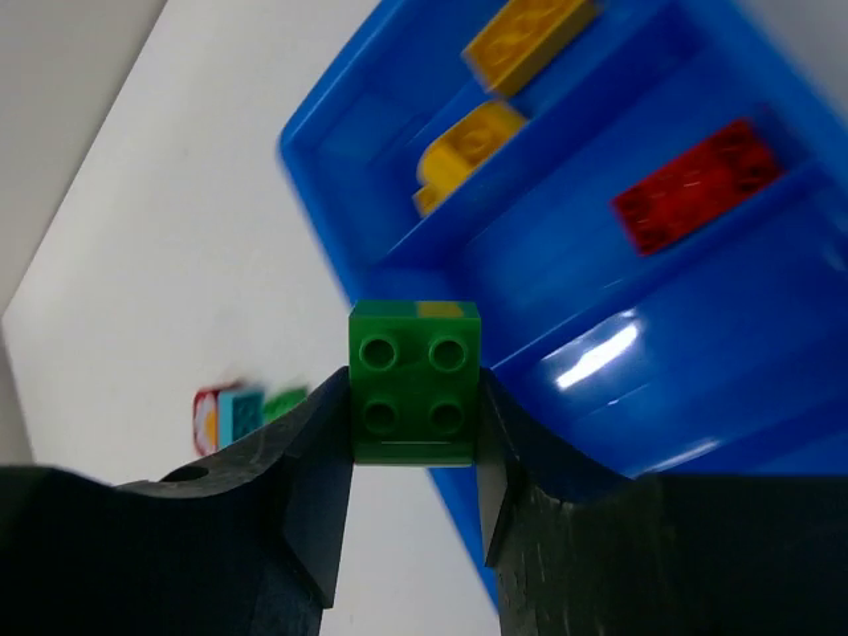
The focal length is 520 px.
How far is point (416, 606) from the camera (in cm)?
35.3
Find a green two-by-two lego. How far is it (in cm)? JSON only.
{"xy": [414, 384], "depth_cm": 12.8}
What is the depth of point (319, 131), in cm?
28.9
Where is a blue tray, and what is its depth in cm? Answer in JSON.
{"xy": [331, 172], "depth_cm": 30.1}
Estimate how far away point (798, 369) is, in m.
0.22
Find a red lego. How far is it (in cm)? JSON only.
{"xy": [696, 166], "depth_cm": 22.1}
